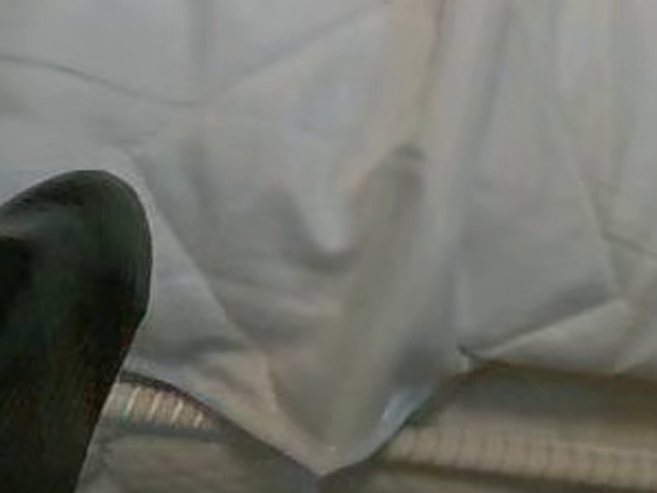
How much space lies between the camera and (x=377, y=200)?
0.747 ft

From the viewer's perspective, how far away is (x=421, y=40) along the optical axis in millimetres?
235

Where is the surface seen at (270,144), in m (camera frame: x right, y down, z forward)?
(-0.015, -0.026, 0.230)

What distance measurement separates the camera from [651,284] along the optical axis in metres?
0.244

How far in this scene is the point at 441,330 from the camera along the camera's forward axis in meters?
0.238

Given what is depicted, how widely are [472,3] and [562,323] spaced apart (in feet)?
0.303

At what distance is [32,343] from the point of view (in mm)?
73

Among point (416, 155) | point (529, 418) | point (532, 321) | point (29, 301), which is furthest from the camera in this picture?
point (529, 418)

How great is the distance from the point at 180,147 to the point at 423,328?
7.8 cm

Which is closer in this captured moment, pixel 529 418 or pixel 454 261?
pixel 454 261

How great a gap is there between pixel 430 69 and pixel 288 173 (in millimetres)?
47

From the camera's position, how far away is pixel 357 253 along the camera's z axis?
0.761 ft

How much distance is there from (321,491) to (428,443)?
0.046 metres

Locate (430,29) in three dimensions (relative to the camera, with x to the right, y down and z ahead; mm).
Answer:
(28, -59, 237)

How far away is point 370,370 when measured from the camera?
0.240 meters

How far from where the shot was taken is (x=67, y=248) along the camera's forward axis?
0.274ft

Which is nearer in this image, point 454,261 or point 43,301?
point 43,301

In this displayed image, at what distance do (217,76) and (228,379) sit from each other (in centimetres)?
8.8

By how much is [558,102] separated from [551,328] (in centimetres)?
6.3

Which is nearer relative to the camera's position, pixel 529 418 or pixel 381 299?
pixel 381 299

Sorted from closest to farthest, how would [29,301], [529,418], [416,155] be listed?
[29,301] < [416,155] < [529,418]

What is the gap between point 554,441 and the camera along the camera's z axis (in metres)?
0.297

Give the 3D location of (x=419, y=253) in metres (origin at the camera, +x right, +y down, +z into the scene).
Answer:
(0.023, 0.001, 0.226)
